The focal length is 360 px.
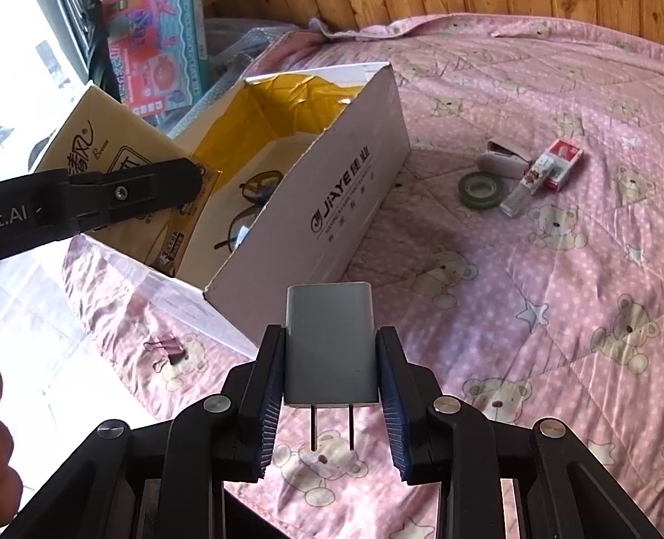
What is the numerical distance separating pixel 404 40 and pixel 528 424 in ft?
2.384

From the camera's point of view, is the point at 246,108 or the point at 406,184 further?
the point at 246,108

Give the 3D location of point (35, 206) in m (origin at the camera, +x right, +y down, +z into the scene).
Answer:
(-0.074, -0.014, 0.066)

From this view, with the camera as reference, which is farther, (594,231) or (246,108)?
(246,108)

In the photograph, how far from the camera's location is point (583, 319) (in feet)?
0.765

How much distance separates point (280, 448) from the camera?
24.6cm

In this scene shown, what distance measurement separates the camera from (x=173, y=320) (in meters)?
0.372

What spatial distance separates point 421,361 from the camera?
0.870 ft

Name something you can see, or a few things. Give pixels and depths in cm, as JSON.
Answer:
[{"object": "grey plug adapter", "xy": [331, 347], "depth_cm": 10.8}, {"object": "stapler", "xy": [504, 161], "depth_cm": 34.0}, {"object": "binder clip", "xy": [167, 350], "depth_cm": 34.1}, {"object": "tape roll", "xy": [482, 190], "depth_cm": 34.6}, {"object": "pack", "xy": [112, 161], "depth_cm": 11.1}, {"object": "bed", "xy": [623, 266], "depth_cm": 24.3}]

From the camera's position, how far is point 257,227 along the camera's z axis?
9.05 inches

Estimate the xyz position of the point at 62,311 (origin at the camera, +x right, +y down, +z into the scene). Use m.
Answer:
(-1.806, 0.318, 1.898)

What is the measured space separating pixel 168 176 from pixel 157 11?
0.879 metres

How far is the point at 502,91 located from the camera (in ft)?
1.450

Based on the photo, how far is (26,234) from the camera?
6.5 centimetres

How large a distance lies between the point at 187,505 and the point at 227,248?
38.1cm

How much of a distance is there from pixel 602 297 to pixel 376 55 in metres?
0.600

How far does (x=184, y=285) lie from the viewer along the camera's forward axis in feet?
0.703

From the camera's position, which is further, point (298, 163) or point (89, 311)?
point (89, 311)
